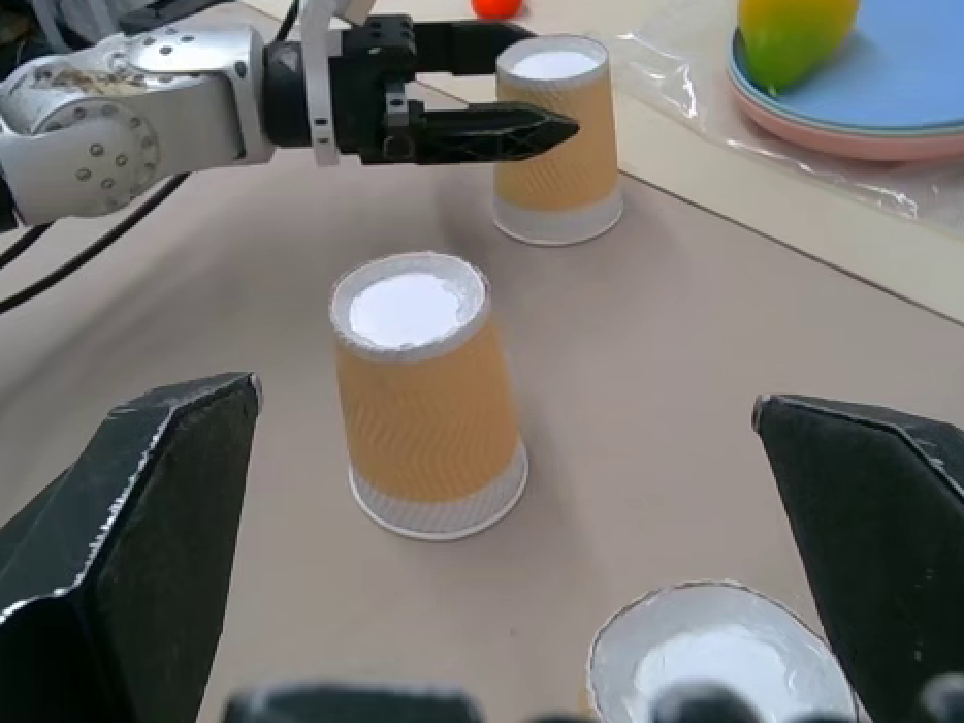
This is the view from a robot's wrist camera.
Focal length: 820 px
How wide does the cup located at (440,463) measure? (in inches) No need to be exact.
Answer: Approximately 2 inches.
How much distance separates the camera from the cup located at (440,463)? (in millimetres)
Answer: The depth is 273 millimetres.
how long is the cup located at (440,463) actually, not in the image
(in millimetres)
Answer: My estimate is 103 millimetres.
